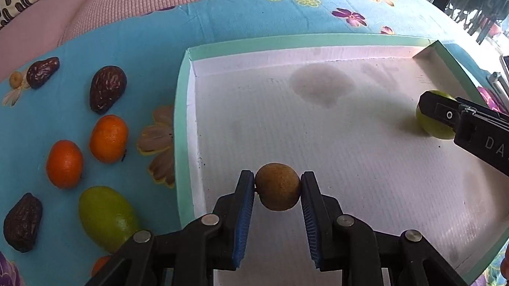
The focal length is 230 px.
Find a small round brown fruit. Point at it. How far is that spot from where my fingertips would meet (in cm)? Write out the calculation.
Where the fingertips would meet: at (274, 176), depth ≈ 13.1 cm
Small round brown fruit: at (277, 191), depth ≈ 11.0 cm
Forward = object depth − fingertip depth = 11.0 − 13.1 = -2.1 cm
Right of the fingertips ≈ 0.2 cm
Down from the fingertips ≈ 0.3 cm
Distance = √(forward² + right² + down²) = √((-2.1)² + 0.2² + 0.3²) = 2.1 cm
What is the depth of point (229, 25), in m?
0.235
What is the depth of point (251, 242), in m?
0.119
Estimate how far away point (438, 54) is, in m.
0.227
